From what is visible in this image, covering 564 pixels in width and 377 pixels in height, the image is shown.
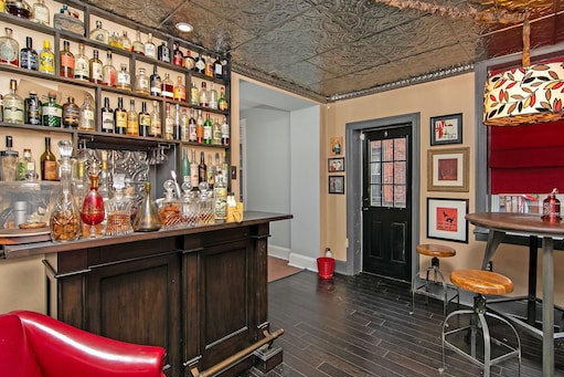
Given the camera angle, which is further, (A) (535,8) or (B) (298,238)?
(B) (298,238)

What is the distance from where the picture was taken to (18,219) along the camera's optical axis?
1512 mm

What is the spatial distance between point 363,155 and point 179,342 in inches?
138

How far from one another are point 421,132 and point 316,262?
238 cm

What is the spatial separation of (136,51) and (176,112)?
21.5 inches

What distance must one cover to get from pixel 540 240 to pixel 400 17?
2478 millimetres

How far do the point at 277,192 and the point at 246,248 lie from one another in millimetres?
3180

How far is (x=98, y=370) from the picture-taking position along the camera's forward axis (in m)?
1.15

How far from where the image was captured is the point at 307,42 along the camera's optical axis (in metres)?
2.75

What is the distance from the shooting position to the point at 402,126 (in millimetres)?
3970

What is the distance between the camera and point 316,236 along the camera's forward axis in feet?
15.0

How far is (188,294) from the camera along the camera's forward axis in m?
1.84

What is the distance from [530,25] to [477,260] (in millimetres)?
2348

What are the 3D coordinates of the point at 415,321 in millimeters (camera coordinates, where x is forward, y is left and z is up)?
(2891, -1325, -1305)

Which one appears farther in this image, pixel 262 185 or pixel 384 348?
pixel 262 185

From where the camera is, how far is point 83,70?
212cm

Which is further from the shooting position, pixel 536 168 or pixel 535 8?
pixel 536 168

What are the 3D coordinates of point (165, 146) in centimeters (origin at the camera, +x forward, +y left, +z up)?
(263, 102, 37)

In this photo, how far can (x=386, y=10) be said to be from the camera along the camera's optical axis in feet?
7.21

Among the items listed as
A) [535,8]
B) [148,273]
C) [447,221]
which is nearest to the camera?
[148,273]

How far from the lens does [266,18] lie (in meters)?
2.35

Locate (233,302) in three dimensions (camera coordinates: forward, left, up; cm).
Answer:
(212, 34, -80)

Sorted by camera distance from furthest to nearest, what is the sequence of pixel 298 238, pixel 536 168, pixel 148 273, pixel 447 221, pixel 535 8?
1. pixel 298 238
2. pixel 447 221
3. pixel 536 168
4. pixel 535 8
5. pixel 148 273
